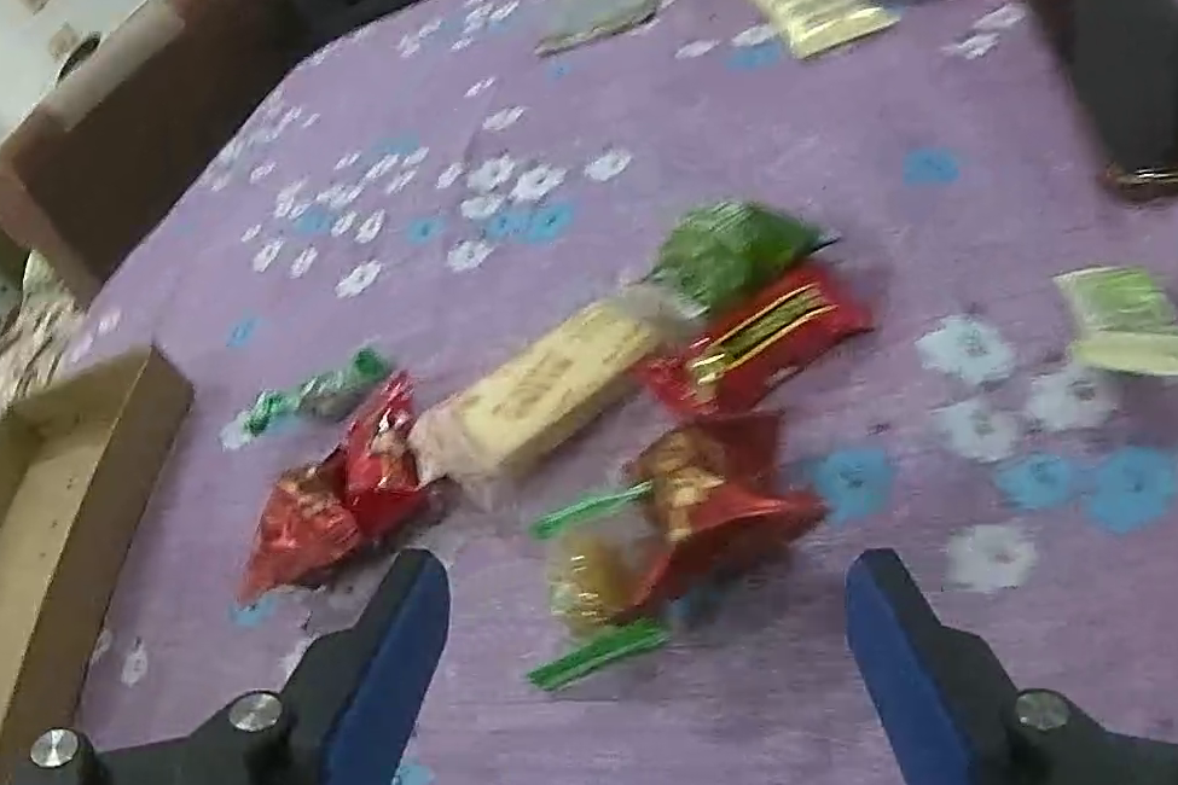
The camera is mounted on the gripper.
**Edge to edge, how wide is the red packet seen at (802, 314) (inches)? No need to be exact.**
It's about 1 in across.

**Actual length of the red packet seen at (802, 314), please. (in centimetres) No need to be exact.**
Around 6 cm, longest side.

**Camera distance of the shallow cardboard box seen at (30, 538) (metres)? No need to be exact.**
Maybe 0.32 m.

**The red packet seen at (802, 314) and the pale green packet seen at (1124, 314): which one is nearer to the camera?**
the pale green packet

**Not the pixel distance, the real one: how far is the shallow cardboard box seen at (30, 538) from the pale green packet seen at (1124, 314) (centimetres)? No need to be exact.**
roughly 53 cm

